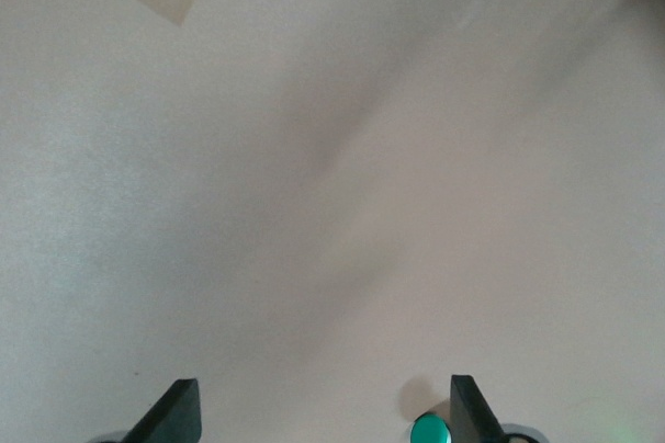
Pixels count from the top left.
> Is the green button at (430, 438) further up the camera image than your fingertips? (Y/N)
N
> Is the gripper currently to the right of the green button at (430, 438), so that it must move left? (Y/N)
N
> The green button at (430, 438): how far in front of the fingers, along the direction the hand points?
roughly 0.181 m
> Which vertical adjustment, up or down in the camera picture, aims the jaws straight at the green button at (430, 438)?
down
